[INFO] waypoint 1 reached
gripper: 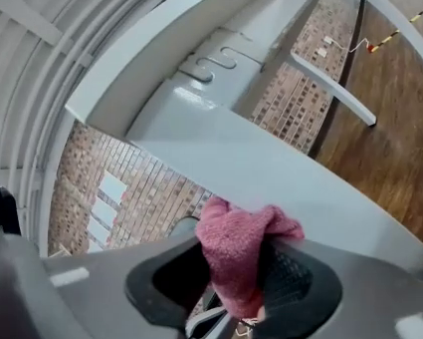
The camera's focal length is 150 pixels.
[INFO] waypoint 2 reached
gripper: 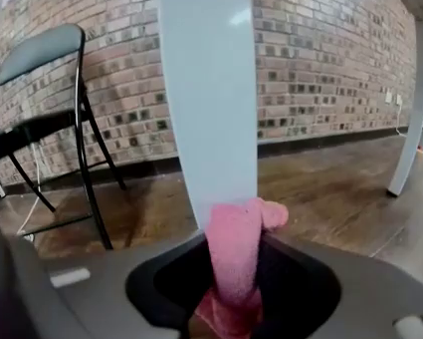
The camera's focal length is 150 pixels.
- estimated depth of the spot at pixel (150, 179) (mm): 797
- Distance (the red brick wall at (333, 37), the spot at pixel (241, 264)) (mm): 1141
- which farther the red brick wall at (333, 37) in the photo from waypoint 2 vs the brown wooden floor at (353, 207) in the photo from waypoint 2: red brick wall
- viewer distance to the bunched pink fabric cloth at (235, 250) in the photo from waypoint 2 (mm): 88
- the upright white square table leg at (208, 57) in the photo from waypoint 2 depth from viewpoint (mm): 73
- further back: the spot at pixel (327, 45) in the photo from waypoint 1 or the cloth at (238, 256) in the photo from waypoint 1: spot at pixel (327, 45) in the photo from waypoint 1
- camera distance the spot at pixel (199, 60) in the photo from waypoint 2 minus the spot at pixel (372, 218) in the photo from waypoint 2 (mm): -254
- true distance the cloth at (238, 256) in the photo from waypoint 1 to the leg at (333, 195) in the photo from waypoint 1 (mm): 79
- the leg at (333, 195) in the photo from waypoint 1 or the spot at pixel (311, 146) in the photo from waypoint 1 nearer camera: leg at (333, 195) in the photo from waypoint 1
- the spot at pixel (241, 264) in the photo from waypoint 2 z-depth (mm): 87
